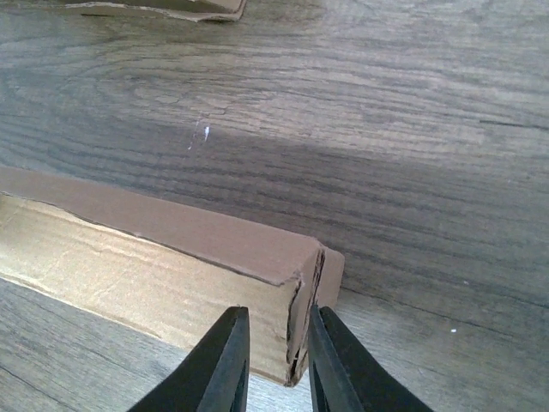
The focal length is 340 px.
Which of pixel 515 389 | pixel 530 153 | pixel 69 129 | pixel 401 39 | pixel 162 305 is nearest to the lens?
pixel 162 305

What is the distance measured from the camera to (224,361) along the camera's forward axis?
2.54 inches

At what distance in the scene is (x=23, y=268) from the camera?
0.156 m

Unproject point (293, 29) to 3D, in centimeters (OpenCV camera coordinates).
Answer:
(1.6, -13.9, 26.1)

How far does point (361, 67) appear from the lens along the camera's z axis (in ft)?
0.784

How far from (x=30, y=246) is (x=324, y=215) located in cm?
16.2

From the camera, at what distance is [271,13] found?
271mm

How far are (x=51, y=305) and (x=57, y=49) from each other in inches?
9.64

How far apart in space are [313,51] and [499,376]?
0.239 metres

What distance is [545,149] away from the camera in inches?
7.74

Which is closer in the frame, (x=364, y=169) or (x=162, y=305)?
(x=162, y=305)

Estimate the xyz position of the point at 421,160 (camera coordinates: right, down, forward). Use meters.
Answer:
(0.095, -0.029, 0.214)

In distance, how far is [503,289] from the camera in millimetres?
186

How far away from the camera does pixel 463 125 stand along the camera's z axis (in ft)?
0.695

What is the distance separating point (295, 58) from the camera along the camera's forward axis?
255mm

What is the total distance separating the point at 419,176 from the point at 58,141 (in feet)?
0.987

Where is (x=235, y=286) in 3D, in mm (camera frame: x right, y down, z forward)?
(-13, 27, 114)

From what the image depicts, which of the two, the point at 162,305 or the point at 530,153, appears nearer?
the point at 162,305

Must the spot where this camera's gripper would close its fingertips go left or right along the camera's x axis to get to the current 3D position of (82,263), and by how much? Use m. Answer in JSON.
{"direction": "left", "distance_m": 0.082}

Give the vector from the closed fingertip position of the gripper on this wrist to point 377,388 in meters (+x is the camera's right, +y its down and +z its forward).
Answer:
(0.015, -0.005, -0.042)

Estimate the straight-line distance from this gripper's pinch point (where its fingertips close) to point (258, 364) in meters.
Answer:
0.022

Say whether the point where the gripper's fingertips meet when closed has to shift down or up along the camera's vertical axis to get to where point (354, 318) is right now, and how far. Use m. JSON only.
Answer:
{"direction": "down", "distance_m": 0.034}

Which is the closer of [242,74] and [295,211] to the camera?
[295,211]

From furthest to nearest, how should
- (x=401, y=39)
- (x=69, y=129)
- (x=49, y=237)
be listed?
(x=69, y=129), (x=401, y=39), (x=49, y=237)

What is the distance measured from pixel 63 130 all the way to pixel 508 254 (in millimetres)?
356

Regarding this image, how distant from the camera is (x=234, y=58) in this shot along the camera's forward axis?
269 millimetres

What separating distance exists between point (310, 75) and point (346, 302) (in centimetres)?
16.2
